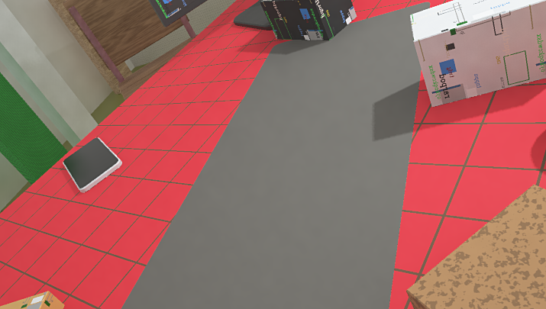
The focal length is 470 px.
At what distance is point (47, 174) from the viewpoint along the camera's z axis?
75.8 cm

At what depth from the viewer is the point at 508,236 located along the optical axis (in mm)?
280

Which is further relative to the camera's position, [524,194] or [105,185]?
[105,185]

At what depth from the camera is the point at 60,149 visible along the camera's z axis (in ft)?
8.627

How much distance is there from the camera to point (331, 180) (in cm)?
44.5

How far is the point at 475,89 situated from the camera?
0.448 metres

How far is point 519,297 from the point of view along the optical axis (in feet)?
0.817

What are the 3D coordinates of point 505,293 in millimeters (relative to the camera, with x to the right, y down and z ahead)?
(125, 75, 254)

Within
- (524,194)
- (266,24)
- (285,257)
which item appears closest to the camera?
(524,194)

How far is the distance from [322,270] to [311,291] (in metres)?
0.020

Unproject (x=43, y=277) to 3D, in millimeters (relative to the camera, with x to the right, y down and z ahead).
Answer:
(-259, 139, 526)

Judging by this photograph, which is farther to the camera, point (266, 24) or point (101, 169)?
point (266, 24)

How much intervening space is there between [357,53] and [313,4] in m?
0.103

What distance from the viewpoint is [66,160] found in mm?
746

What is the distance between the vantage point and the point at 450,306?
0.261 m

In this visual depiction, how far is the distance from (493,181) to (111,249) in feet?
1.263

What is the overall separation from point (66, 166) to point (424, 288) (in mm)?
614
